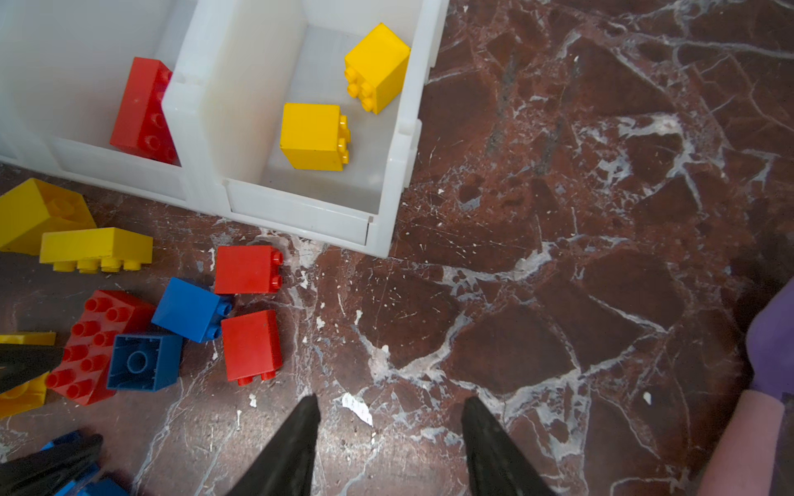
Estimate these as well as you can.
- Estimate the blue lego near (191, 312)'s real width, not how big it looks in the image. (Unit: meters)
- The blue lego near (191, 312) has a width of 0.042 m.
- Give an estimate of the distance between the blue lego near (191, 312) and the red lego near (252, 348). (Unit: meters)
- Between the blue lego near (191, 312) and the red lego near (252, 348), the distance is 0.049 m.
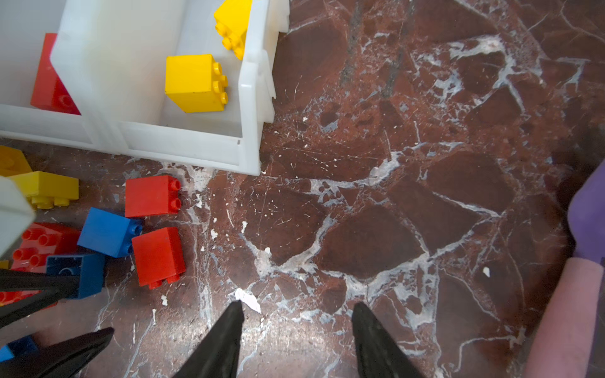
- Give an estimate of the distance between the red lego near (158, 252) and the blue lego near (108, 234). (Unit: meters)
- Between the red lego near (158, 252) and the blue lego near (108, 234), the distance is 0.049 m.
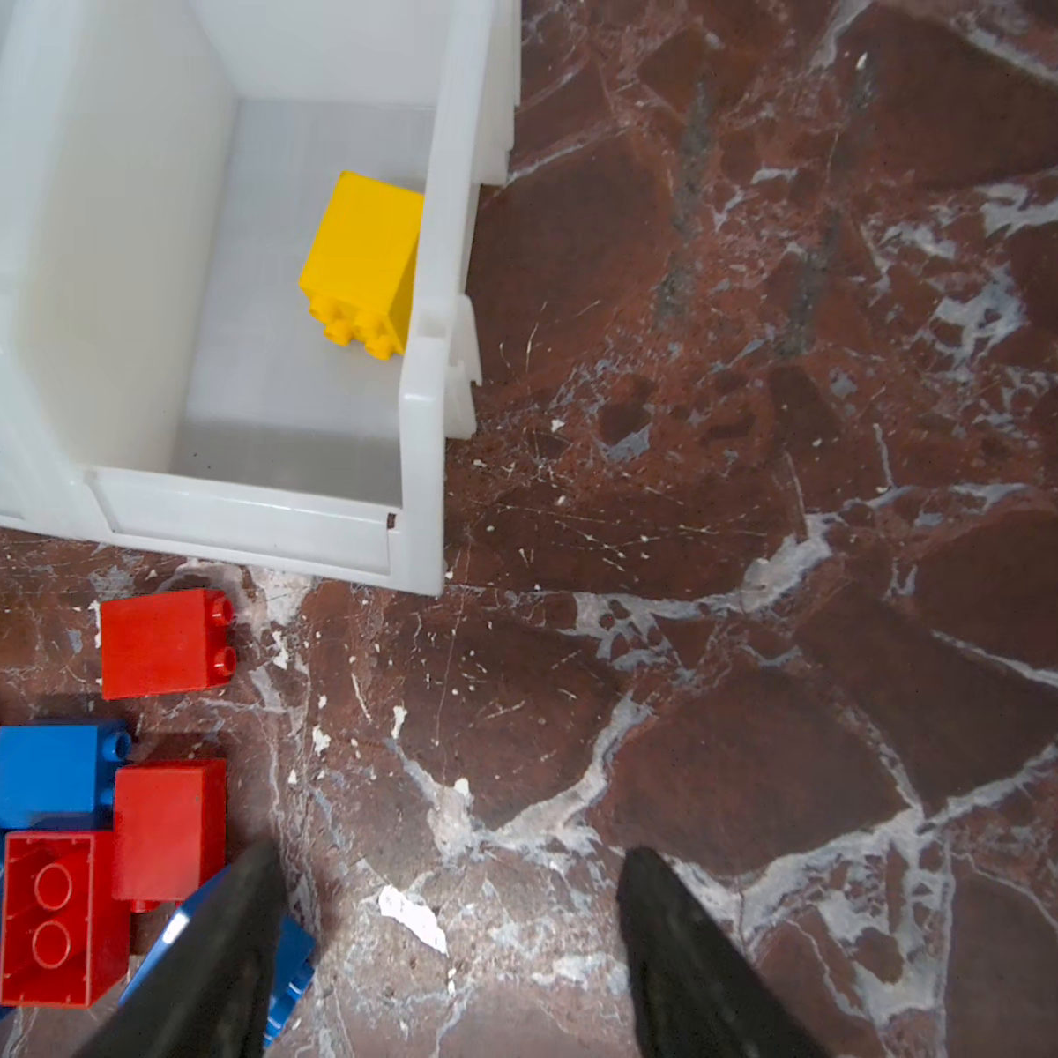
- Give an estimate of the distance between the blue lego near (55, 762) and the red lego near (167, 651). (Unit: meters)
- Between the blue lego near (55, 762) and the red lego near (167, 651), the distance is 0.053 m.
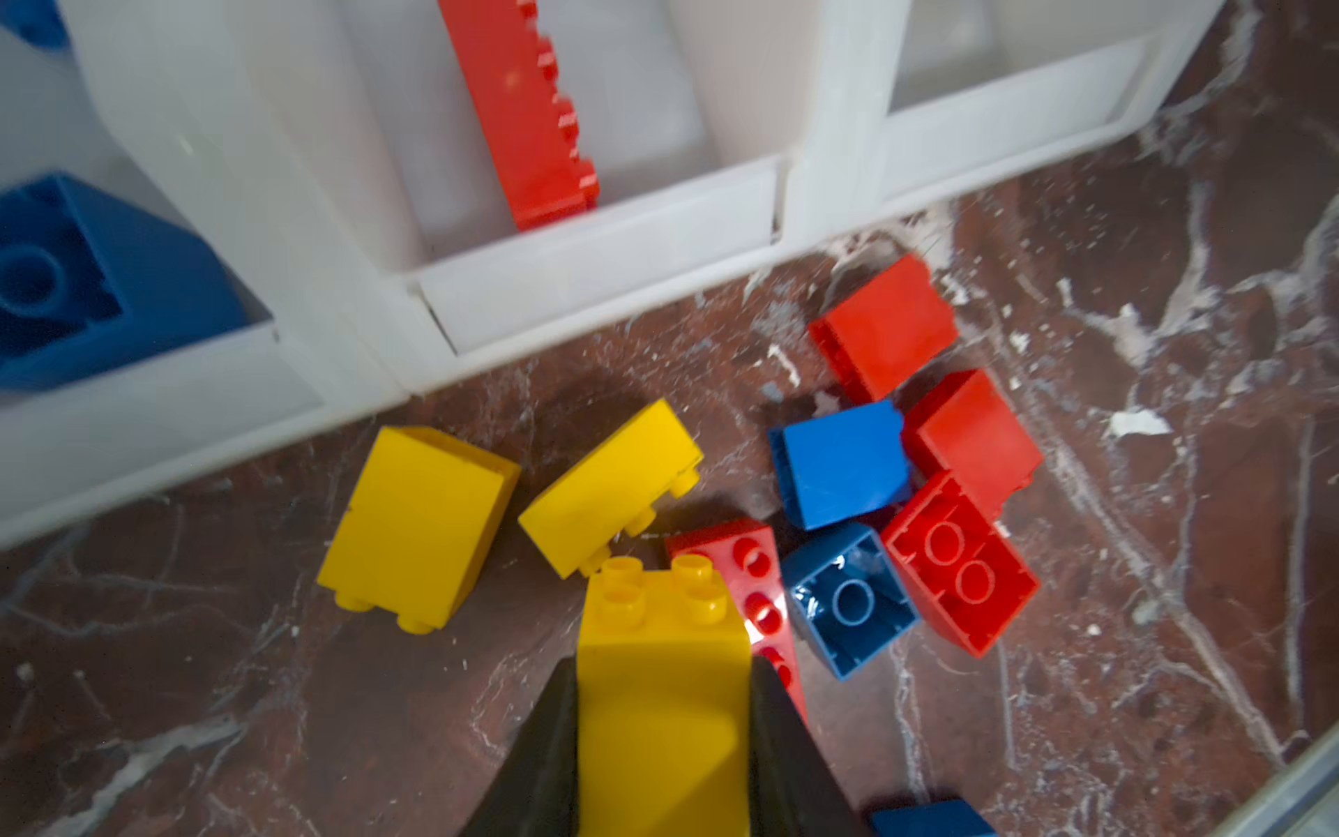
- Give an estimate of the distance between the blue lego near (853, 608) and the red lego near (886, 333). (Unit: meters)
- Between the blue lego near (853, 608) and the red lego near (886, 333), the distance is 0.084 m.
